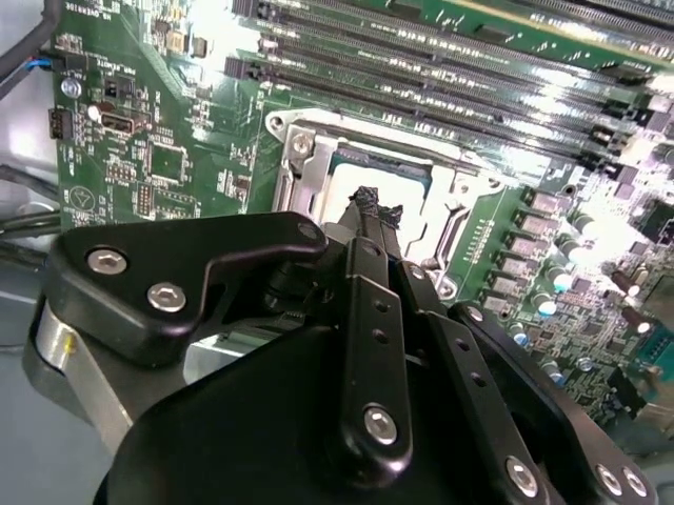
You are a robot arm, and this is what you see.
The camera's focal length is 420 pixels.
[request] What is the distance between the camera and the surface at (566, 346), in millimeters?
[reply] About 209 millimeters
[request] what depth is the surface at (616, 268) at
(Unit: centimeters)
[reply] About 18.8 centimeters
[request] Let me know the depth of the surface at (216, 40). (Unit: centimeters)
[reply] About 16.1 centimeters
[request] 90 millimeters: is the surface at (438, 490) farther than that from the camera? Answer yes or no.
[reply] No
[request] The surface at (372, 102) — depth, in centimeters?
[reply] About 16.4 centimeters
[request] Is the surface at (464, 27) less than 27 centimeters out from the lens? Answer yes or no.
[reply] Yes
